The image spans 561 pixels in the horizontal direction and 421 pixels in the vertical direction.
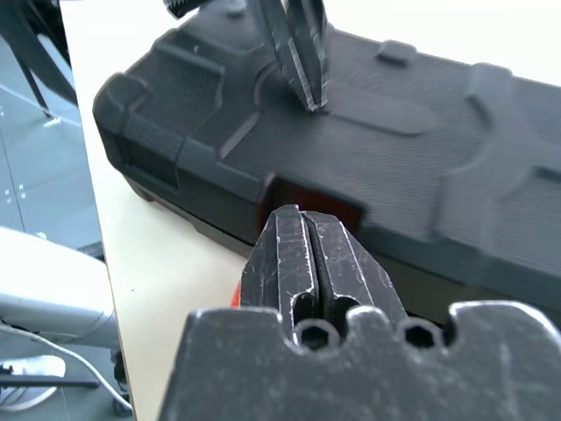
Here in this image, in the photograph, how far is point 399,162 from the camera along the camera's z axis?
142 mm

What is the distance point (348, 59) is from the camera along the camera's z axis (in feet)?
0.60

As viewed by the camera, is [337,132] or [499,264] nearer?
[499,264]

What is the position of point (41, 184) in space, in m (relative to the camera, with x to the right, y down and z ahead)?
(-0.814, -0.078, 1.184)

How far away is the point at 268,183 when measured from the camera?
13.7cm

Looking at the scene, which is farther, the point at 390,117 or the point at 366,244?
the point at 390,117

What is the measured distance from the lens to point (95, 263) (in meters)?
0.40

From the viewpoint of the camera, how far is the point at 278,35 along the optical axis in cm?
15.0

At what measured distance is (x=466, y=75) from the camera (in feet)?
0.57

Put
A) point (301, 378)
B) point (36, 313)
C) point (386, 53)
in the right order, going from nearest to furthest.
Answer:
point (301, 378), point (386, 53), point (36, 313)

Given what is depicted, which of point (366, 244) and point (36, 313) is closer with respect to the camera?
point (366, 244)

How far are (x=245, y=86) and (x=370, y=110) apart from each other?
0.06 meters

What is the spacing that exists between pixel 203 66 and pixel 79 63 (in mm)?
188

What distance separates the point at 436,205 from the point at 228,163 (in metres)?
0.08

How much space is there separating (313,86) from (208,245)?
10.0cm

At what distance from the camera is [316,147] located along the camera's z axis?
0.15m

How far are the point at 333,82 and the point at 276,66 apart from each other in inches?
1.16

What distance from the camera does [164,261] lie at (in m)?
0.19

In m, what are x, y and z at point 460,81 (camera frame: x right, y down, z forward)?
(0.091, -0.062, 0.171)

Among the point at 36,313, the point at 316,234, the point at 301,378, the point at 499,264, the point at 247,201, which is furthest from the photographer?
the point at 36,313

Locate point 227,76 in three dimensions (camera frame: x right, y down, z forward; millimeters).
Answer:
(-25, -64, 171)

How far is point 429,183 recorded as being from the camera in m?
0.13

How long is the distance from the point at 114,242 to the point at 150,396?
3.37 inches
